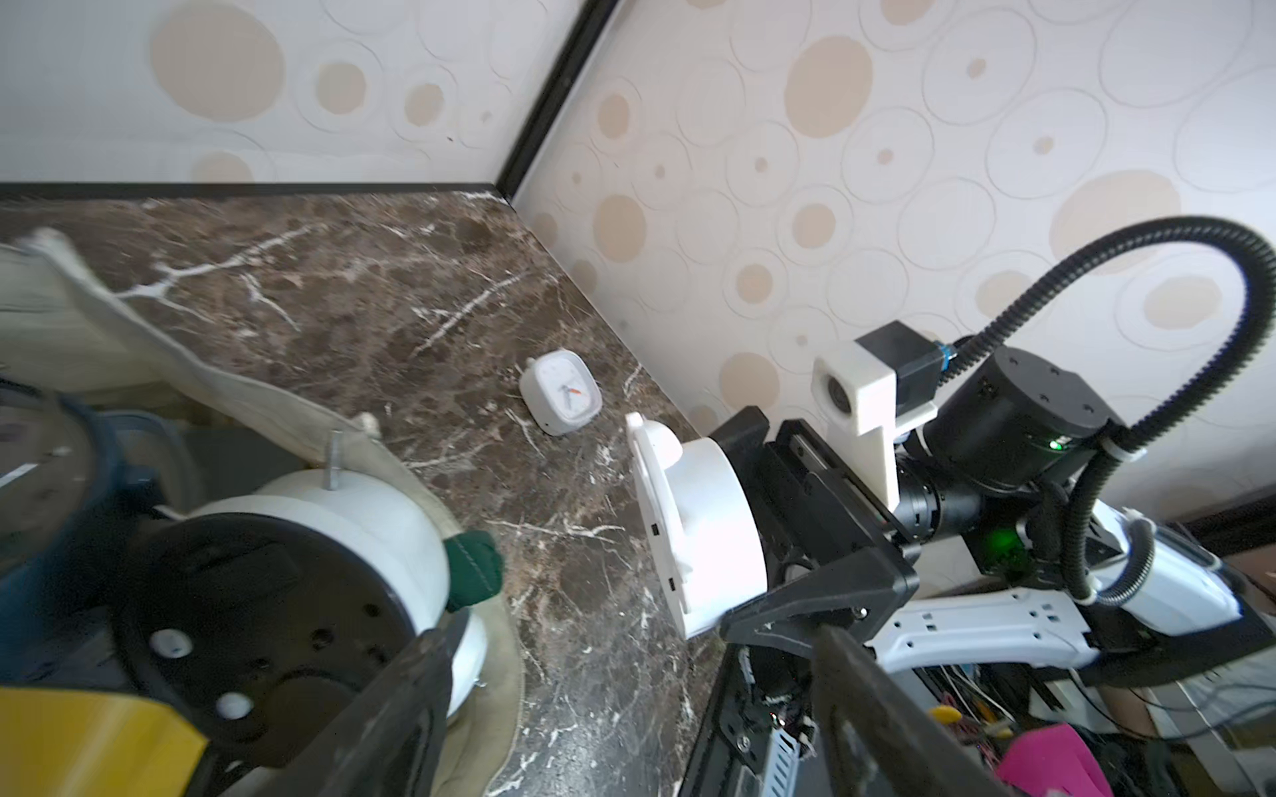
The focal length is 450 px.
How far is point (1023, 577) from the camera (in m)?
0.273
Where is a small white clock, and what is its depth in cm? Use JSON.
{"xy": [560, 391], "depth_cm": 54.9}
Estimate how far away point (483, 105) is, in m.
0.662
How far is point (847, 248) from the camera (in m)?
0.630
